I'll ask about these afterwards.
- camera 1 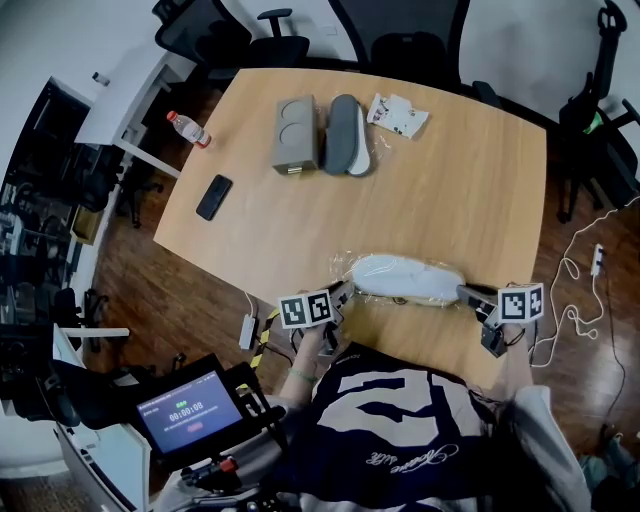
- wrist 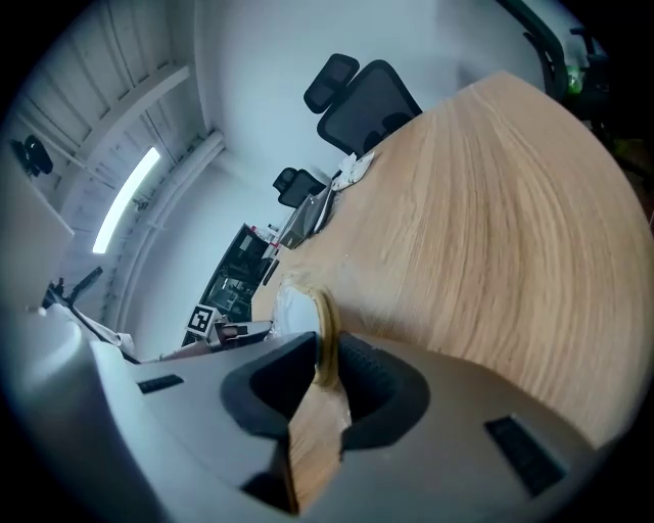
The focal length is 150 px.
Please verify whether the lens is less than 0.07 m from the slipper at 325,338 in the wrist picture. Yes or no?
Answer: no
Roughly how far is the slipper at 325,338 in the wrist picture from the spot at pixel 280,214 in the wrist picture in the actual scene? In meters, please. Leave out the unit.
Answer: 2.98
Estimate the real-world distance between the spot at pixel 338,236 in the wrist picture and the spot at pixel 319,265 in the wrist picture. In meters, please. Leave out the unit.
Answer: 0.08
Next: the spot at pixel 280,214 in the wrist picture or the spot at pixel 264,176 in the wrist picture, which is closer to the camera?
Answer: spot at pixel 264,176 in the wrist picture
